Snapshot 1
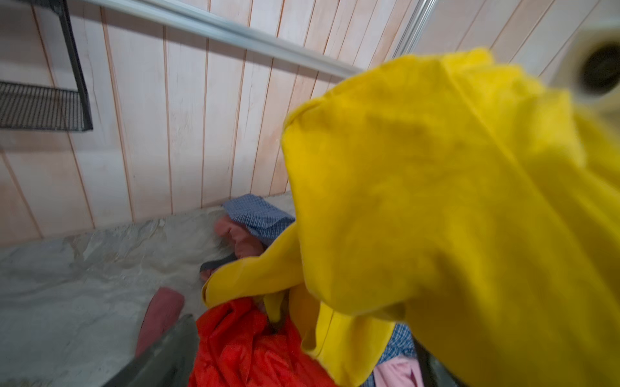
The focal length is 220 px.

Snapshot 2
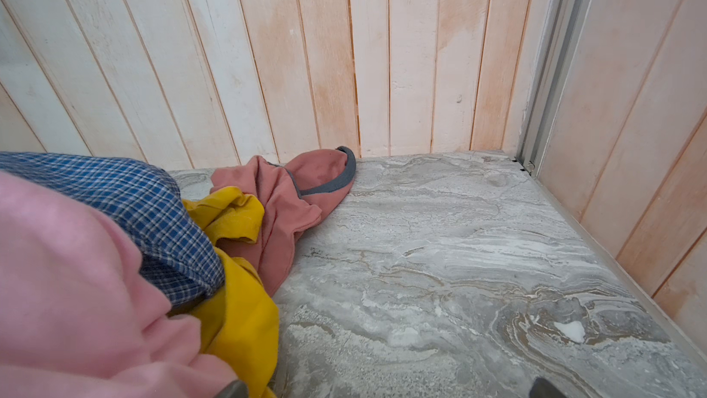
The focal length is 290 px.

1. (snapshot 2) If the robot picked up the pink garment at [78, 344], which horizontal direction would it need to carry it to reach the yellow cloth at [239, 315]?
right
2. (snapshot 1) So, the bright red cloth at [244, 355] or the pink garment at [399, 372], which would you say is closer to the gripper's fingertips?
bright red cloth
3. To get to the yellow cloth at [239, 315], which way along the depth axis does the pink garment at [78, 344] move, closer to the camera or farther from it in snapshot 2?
farther
